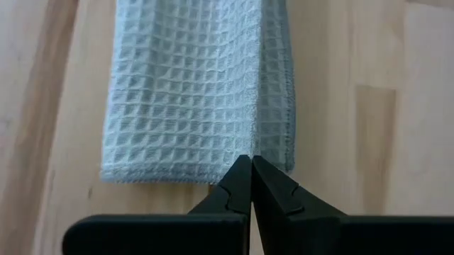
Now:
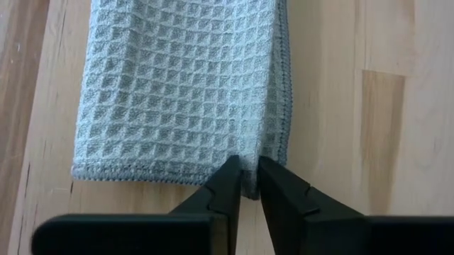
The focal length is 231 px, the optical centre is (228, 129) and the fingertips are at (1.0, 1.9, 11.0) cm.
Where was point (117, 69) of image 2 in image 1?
[139, 84]
